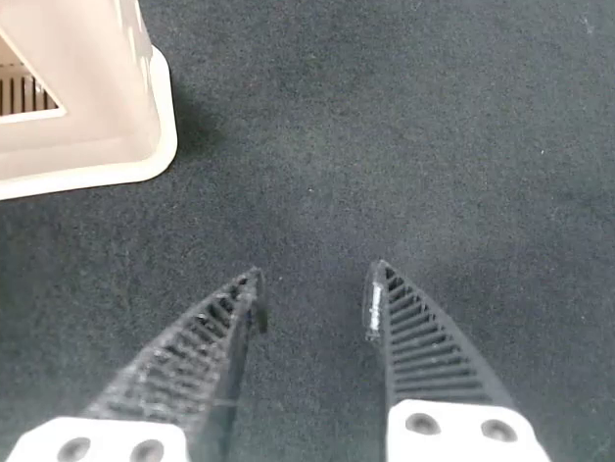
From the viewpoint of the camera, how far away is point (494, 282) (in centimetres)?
18.8

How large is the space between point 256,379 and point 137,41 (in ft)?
0.42

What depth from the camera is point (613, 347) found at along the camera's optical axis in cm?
18.5

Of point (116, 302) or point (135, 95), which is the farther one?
point (116, 302)

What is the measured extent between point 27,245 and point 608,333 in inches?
9.35

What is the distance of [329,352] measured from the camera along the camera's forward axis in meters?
0.17

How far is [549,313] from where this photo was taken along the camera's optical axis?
186 millimetres

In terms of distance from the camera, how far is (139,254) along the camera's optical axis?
0.18 metres

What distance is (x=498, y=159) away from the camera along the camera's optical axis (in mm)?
203

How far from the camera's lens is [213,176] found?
189mm

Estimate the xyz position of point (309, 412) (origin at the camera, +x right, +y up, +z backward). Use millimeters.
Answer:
(1, -68, -168)

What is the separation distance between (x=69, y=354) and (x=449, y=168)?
17.3 centimetres

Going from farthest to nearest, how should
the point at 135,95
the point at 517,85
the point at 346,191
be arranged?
the point at 517,85, the point at 346,191, the point at 135,95

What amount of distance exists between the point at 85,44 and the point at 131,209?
78 millimetres

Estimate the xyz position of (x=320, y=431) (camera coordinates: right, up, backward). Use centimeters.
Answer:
(0.5, -7.4, -16.7)

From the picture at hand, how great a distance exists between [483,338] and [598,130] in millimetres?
117

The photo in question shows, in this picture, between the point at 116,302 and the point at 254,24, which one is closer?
the point at 116,302

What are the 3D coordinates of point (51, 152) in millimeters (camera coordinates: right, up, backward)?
(-91, 28, -157)

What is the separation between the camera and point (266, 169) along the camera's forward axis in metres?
0.19

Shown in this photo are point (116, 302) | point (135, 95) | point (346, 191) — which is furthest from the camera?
point (346, 191)

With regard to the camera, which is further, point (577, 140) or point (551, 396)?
point (577, 140)

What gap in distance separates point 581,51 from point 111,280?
0.24 meters

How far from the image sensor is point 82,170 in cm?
17.5
